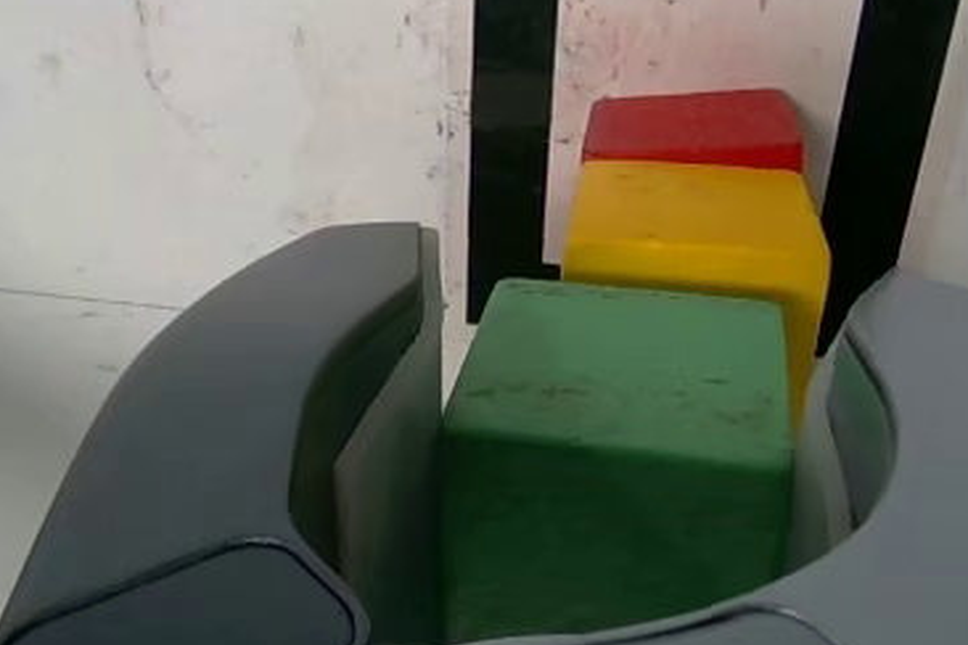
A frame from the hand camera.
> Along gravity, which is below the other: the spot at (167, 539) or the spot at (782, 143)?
The spot at (782, 143).
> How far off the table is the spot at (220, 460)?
Around 16.3 centimetres.
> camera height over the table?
Around 22.9 centimetres.
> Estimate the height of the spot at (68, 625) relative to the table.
Around 18.0 centimetres.
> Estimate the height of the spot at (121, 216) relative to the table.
Around 0.0 centimetres.
